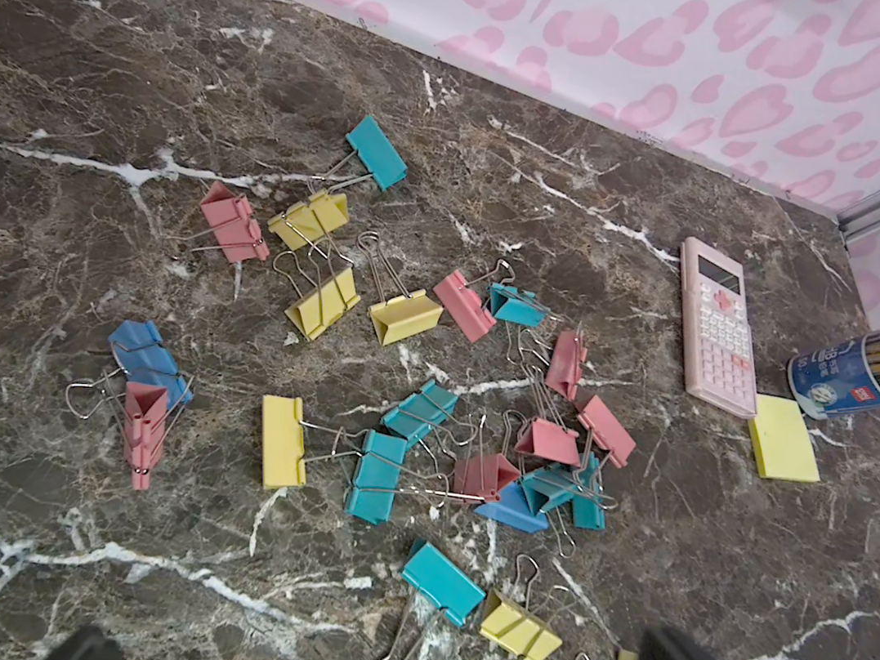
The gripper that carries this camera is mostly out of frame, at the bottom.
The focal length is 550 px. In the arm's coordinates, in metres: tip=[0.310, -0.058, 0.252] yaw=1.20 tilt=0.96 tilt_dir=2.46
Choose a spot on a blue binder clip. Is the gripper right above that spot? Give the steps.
Blue binder clip: pixel (436, 578)
Going straight down, the gripper lands at: (200, 626)
Gap right in the picture ≈ 0.140 m
Gap up in the picture ≈ 0.024 m
Picture right, in the arm's axes = (cos(yaw), sin(yaw)) = (cos(1.20), sin(1.20)) = (0.362, 0.932)
Picture up, in the arm's axes = (-sin(yaw), cos(yaw)) = (-0.932, 0.362)
Move = gap right × picture right + gap up × picture up = 0.140 × (0.362, 0.932) + 0.024 × (-0.932, 0.362) = (0.028, 0.139) m
Target = tip + move = (0.310, -0.058) + (0.028, 0.139) = (0.338, 0.081) m
Distance to move = √(0.028² + 0.139²) = 0.142 m
Lined up (within 0.02 m)? 0.142 ≥ 0.02, so no
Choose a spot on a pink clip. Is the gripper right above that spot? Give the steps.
Pink clip: pixel (458, 299)
Going straight down, the gripper lands at: (200, 626)
Gap right in the picture ≈ 0.160 m
Gap up in the picture ≈ 0.209 m
Picture right, in the arm's axes = (cos(yaw), sin(yaw)) = (cos(1.20), sin(1.20)) = (0.362, 0.932)
Picture up, in the arm's axes = (-sin(yaw), cos(yaw)) = (-0.932, 0.362)
Move = gap right × picture right + gap up × picture up = 0.160 × (0.362, 0.932) + 0.209 × (-0.932, 0.362) = (-0.137, 0.225) m
Target = tip + move = (0.310, -0.058) + (-0.137, 0.225) = (0.173, 0.167) m
Distance to move = √((-0.137)² + 0.225²) = 0.263 m
Lined up (within 0.02 m)? 0.263 ≥ 0.02, so no
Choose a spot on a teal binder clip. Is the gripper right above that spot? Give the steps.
Teal binder clip: pixel (513, 306)
Going straight down, the gripper lands at: (200, 626)
Gap right in the picture ≈ 0.207 m
Gap up in the picture ≈ 0.210 m
Picture right, in the arm's axes = (cos(yaw), sin(yaw)) = (cos(1.20), sin(1.20)) = (0.362, 0.932)
Picture up, in the arm's axes = (-sin(yaw), cos(yaw)) = (-0.932, 0.362)
Move = gap right × picture right + gap up × picture up = 0.207 × (0.362, 0.932) + 0.210 × (-0.932, 0.362) = (-0.121, 0.269) m
Target = tip + move = (0.310, -0.058) + (-0.121, 0.269) = (0.189, 0.211) m
Distance to move = √((-0.121)² + 0.269²) = 0.295 m
Lined up (within 0.02 m)? 0.295 ≥ 0.02, so no
